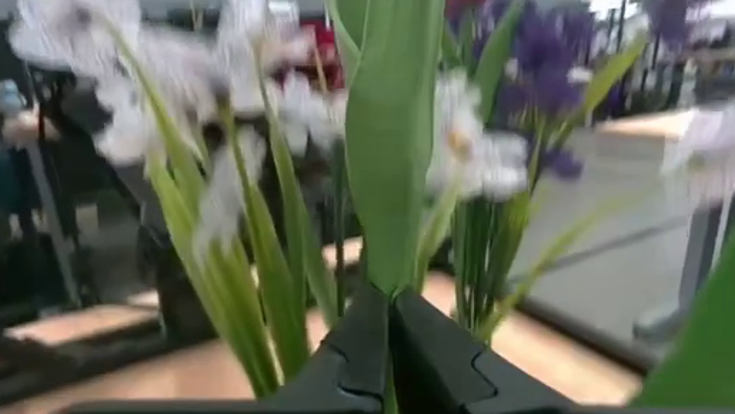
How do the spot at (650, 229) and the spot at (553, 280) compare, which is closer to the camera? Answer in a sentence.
Of the spot at (650, 229) and the spot at (553, 280), nearest the camera position is the spot at (553, 280).

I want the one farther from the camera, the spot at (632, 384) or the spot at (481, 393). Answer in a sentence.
Of the pair the spot at (632, 384) and the spot at (481, 393), the one farther out is the spot at (632, 384).

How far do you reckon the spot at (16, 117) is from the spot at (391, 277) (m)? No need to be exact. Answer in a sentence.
distance from the spot at (16, 117) to the spot at (391, 277) is roughly 2.9 meters

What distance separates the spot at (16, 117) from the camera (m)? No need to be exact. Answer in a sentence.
The distance from the camera to the spot at (16, 117) is 2.3 meters.

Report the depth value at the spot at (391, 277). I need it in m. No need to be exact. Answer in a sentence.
Judging by eye, the spot at (391, 277) is 0.1 meters from the camera.

